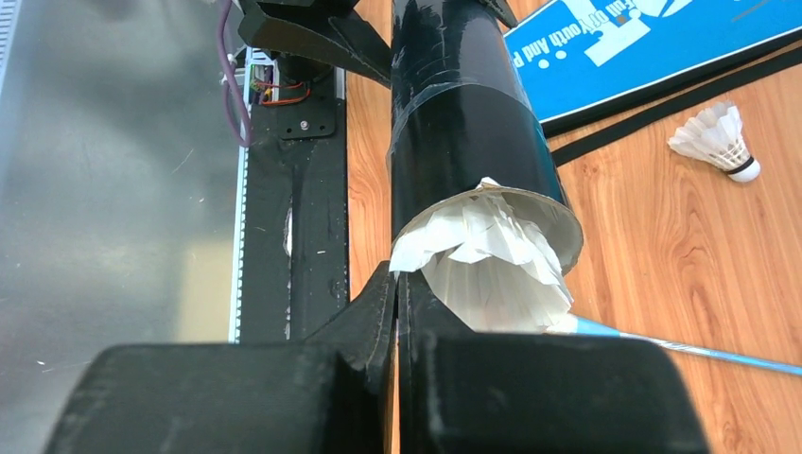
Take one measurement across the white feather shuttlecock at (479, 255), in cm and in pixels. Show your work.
True size ~ 5.5 cm
Opposite edges: (427, 218), (562, 316)
Size in pixels = sqrt((562 - 427)**2 + (316 - 218)**2) = 167 px
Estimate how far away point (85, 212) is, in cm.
48.5
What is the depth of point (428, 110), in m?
0.152
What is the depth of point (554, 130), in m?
0.456
